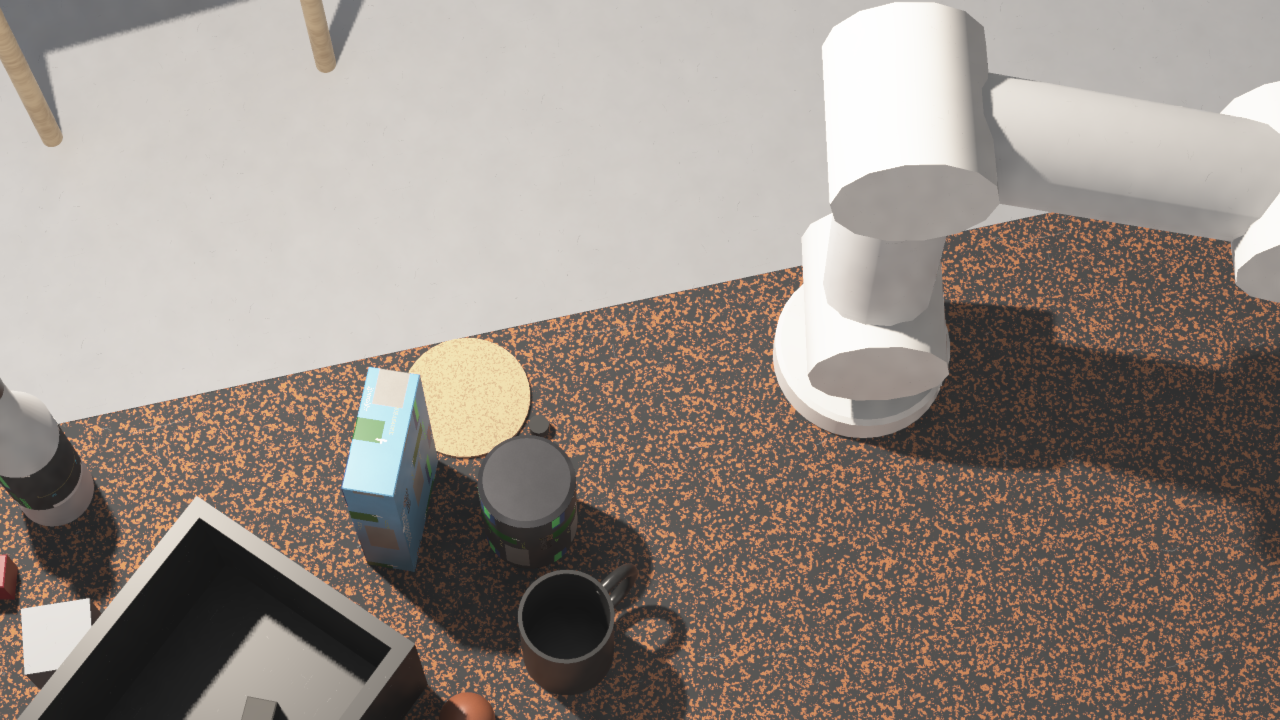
Tell me how far into the scene the coaster at (472, 395) sits, measured from the camera. Round it. Answer: Roughly 169 cm.
Tell me how far into the scene the can at (528, 501) sits, measured from the camera. Round it. Answer: Roughly 155 cm.
Tell me how far into the scene the mug at (571, 627) sits, measured from the camera. Round it. Answer: Roughly 162 cm.
Tell me how far into the scene the cap at (539, 426) sits, measured from the camera. Round it. Answer: Roughly 168 cm.
Tell me how far into the scene pixel (302, 622) sits, measured from the camera. Round it. Answer: Roughly 162 cm.
